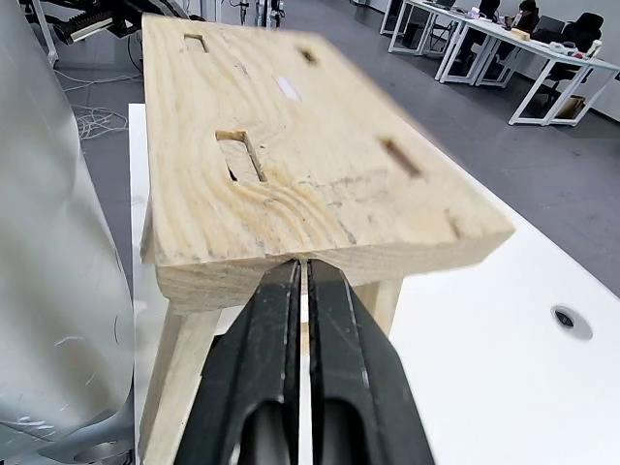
How far off is the surface at 436,197 from whoever took this picture in m?
Answer:
0.139
Find which of the surface at 195,223 and the surface at 320,149 lies farther from the camera.
Answer:
surface at 320,149
farther from camera: the surface at 305,87 or the surface at 158,201?
Answer:
surface at 305,87
Work out how far the surface at 16,132 is from the camera's viewpoint. [m]
Answer:
0.124
